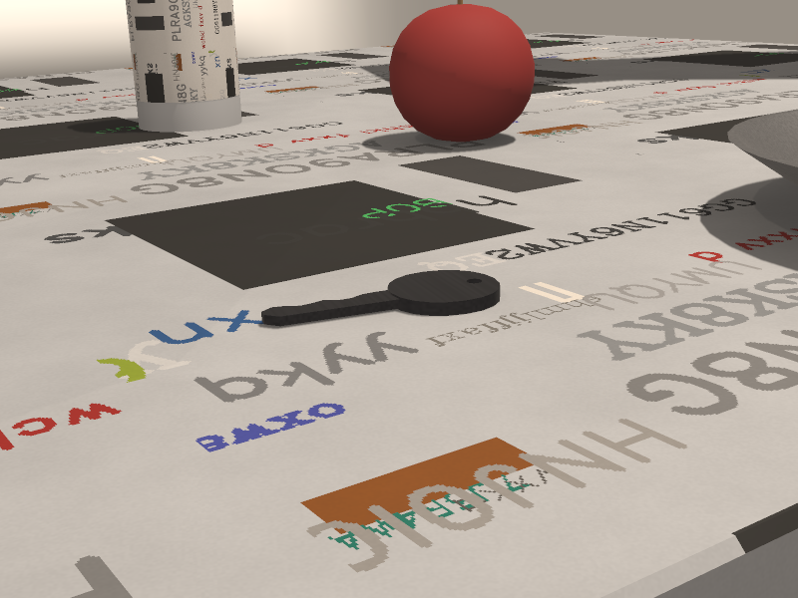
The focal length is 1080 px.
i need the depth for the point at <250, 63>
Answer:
The point at <250, 63> is at a depth of 94.2 cm.
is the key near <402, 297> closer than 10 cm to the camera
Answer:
No
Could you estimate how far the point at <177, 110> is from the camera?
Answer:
In this image, the depth of the point at <177, 110> is roughly 55.4 cm.
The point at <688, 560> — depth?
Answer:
The distance between the lens and the point at <688, 560> is 14.9 cm.
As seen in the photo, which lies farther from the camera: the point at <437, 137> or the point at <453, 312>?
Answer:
Between the point at <437, 137> and the point at <453, 312>, the one lying at greater depth is the point at <437, 137>.
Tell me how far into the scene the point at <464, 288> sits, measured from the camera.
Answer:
The point at <464, 288> lies at roughly 26.3 cm from the camera.
